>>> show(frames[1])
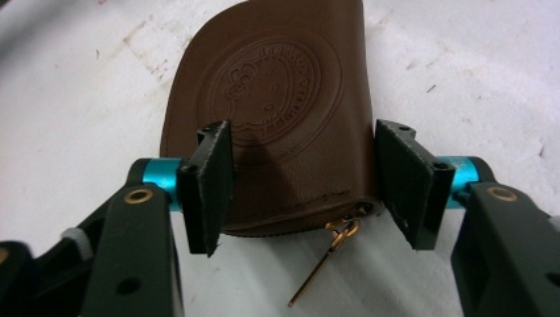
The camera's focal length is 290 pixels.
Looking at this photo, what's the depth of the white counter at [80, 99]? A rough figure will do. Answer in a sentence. It's roughly 0.21 m from the lens.
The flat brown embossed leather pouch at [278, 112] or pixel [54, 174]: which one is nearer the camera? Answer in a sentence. The flat brown embossed leather pouch at [278, 112] is closest.
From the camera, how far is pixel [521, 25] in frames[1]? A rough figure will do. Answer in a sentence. The depth is 0.11 m.
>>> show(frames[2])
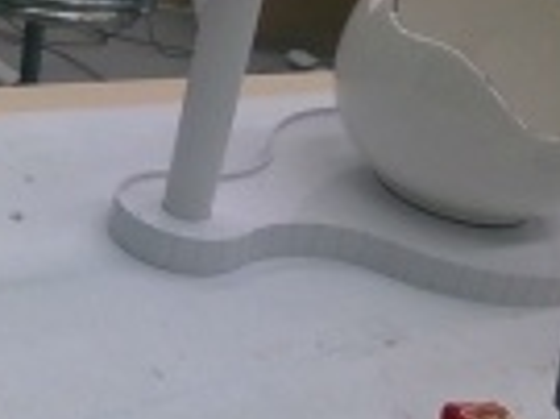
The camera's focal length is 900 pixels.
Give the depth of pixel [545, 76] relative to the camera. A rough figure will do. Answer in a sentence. It's roughly 0.45 m from the lens.
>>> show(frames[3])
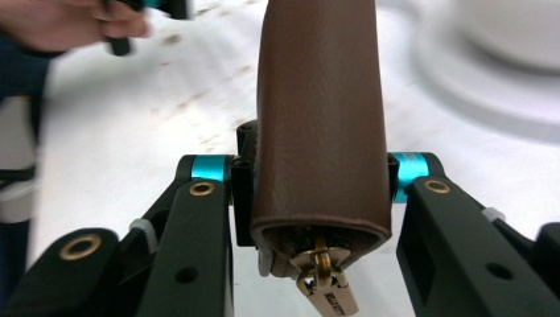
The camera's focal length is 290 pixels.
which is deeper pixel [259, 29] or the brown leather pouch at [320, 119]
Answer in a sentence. Pixel [259, 29] is more distant.
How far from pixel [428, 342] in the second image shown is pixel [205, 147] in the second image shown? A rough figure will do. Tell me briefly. roughly 0.11 m
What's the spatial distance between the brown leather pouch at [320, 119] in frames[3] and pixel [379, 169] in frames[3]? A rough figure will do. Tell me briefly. Approximately 0.02 m.
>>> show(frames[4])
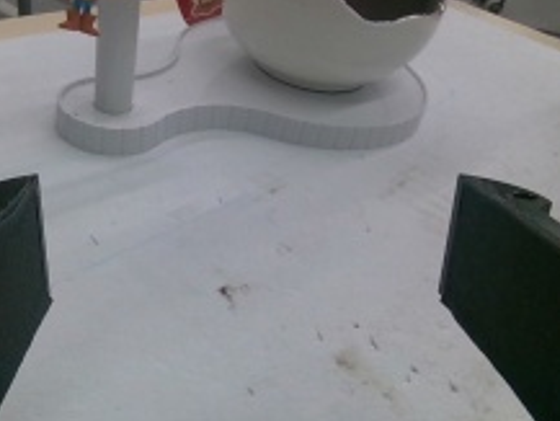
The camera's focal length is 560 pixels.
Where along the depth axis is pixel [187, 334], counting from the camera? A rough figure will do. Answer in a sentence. Its depth is about 0.20 m.
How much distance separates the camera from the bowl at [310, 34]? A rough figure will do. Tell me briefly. 0.30 m.
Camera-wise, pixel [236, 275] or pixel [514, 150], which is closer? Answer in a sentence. Pixel [236, 275] is closest.
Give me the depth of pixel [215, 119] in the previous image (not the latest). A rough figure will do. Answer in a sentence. I'd say 0.24 m.
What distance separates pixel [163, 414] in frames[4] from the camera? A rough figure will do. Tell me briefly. 0.17 m or so.
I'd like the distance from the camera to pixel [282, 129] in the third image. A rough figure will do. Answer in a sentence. It's about 0.07 m away.
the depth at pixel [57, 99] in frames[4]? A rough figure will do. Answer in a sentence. Pixel [57, 99] in frames[4] sits about 0.28 m away.
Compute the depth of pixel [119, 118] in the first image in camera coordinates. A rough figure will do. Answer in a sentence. That's 0.18 m.
